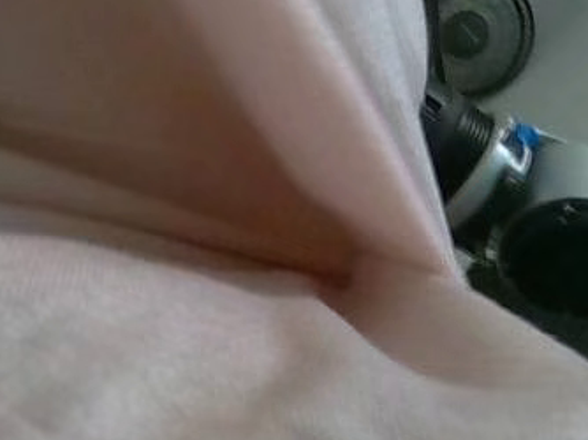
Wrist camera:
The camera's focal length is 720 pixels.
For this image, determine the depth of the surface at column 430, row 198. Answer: 102 millimeters or so.
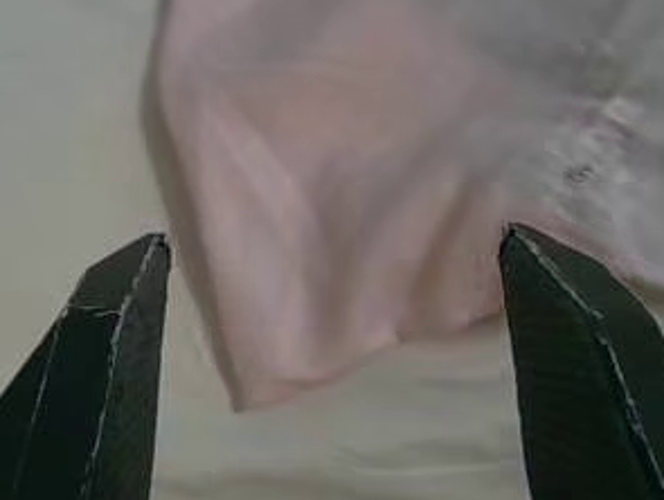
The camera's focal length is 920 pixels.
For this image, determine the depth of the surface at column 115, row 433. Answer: 84 millimeters or so.
